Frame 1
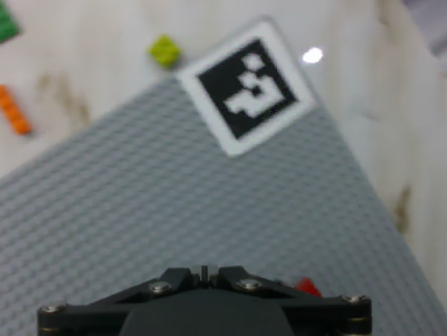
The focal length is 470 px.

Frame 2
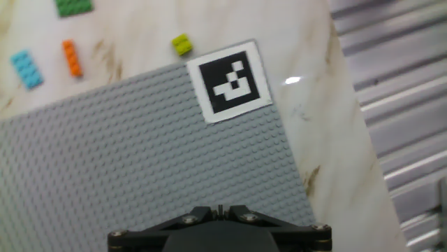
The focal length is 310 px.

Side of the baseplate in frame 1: left.
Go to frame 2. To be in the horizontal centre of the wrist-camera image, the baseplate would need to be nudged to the right.
